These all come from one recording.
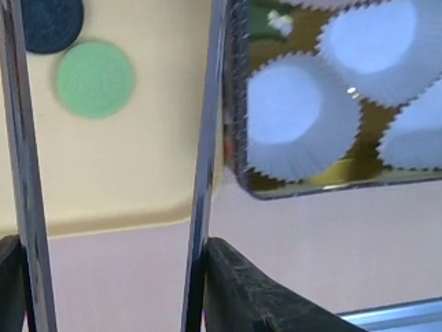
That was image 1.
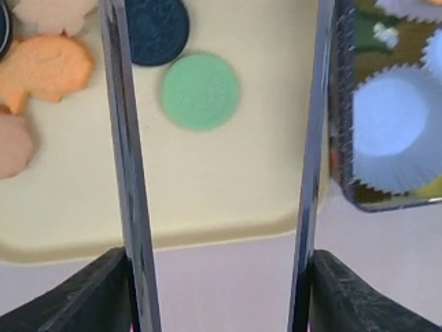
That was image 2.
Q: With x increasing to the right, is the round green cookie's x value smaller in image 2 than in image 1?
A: No
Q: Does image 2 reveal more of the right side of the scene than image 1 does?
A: No
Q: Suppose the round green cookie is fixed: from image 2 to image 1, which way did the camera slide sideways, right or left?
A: Right
